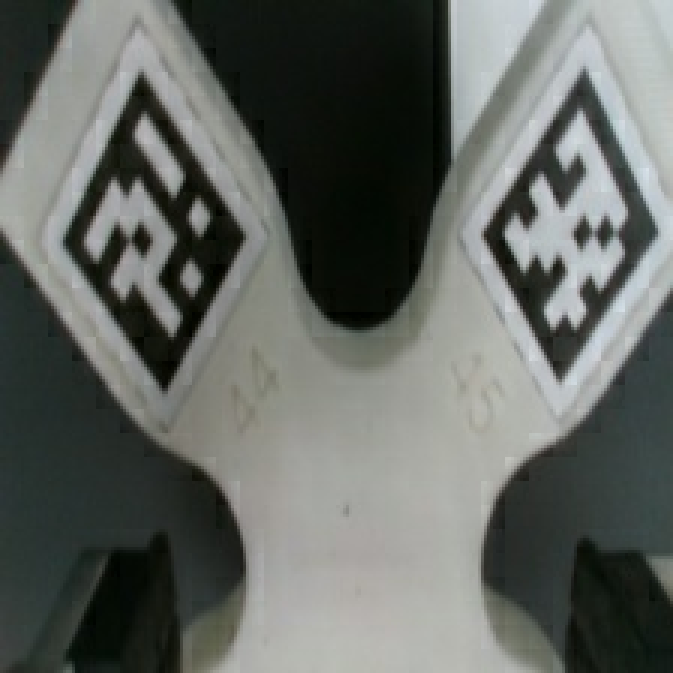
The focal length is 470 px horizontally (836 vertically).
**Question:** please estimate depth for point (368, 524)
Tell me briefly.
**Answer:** Somewhere near 0.080m.

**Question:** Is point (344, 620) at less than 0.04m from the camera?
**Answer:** no

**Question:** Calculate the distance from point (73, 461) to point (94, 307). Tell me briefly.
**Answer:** Around 0.058m, point to point.

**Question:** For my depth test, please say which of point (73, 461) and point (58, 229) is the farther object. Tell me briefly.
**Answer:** Point (73, 461) is further away.

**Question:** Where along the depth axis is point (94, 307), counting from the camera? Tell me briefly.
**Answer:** That's 0.074m.

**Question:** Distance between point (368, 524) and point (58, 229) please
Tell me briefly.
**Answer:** Best guess: 0.055m.

